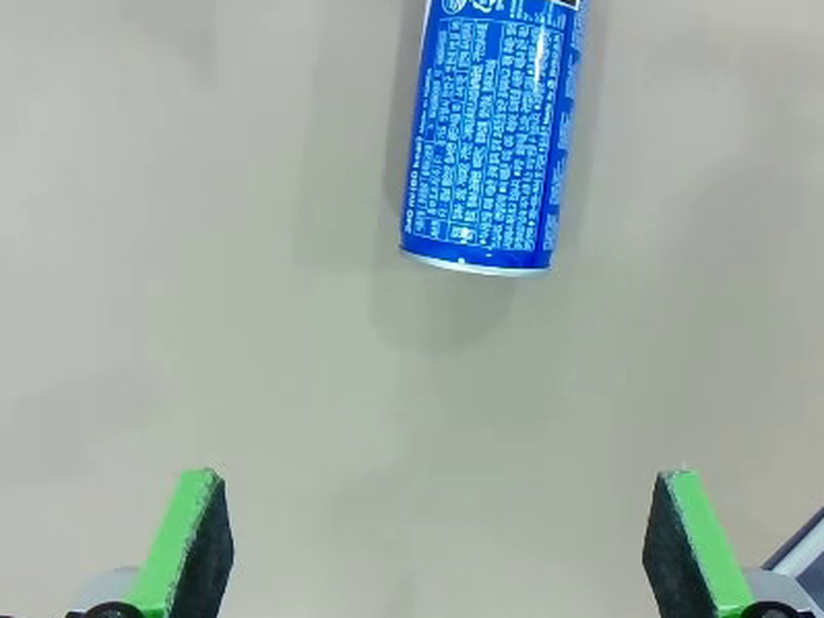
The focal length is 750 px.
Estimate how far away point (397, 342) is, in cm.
28.8
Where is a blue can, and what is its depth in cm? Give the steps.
Position in the image: (496, 60)
Edges: (422, 52), (576, 71)
Size in pixels = sqrt((576 - 422)^2 + (71 - 52)^2) = 155 px
True size ≈ 4.9 cm
Depth = focal length * true size / size in pixels = 750 * 4.9 / 155 = 23.7 cm
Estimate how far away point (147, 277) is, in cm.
27.1
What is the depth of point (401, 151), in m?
0.273
